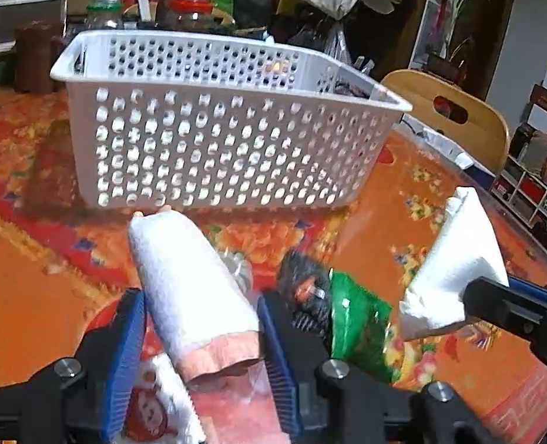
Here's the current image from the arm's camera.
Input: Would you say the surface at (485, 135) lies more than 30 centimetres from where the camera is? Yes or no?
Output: yes
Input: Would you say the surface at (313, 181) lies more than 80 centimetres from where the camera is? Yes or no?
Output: no
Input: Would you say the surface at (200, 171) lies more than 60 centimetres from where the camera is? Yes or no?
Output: no
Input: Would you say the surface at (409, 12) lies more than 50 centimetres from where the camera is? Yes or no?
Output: yes
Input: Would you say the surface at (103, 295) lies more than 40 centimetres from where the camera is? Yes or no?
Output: no
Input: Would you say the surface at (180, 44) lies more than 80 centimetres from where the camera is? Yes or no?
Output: no
